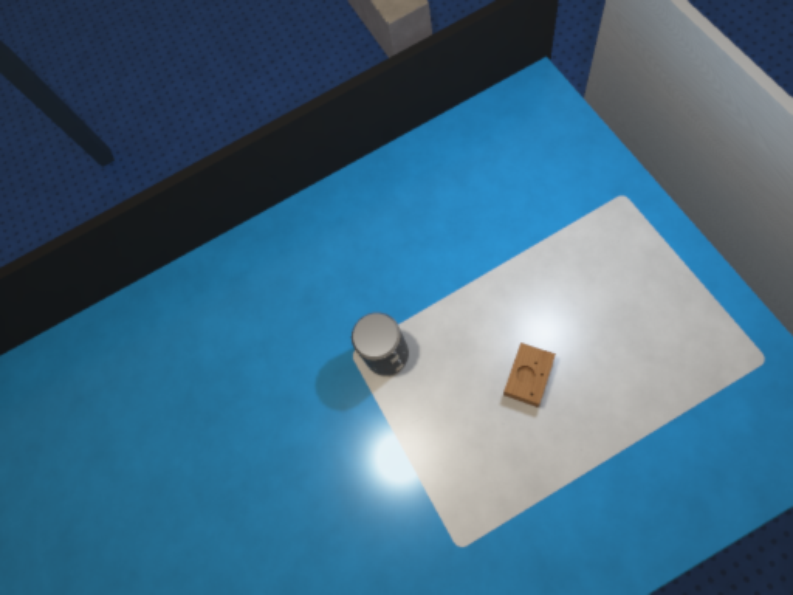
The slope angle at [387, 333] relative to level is 1°.
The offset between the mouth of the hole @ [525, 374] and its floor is 0.010 meters.
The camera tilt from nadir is 22°.
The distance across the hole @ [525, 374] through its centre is 0.028 meters.
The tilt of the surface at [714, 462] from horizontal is 0°.
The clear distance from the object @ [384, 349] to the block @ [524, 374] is 0.161 meters.
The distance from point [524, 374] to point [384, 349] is 0.223 meters.
